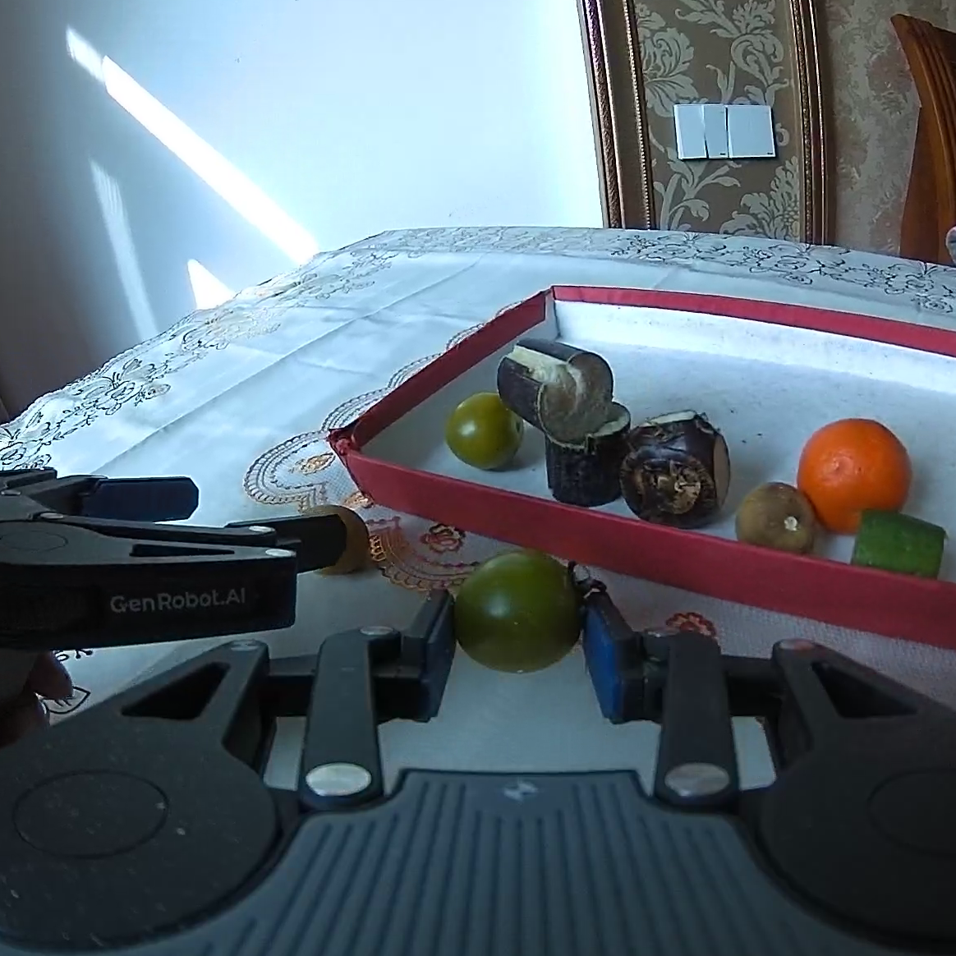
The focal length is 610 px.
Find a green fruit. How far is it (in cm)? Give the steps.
Pixel: (516, 611)
Endpoints: (515, 550), (518, 672)
Apparent size = sqrt((518 - 515)^2 + (672 - 550)^2) = 122 px
True size ≈ 2.8 cm
Distance = focal length * true size / apparent size = 610 * 2.8 / 122 = 14.0 cm
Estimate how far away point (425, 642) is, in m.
0.105
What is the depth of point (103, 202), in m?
0.807
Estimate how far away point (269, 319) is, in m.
0.536
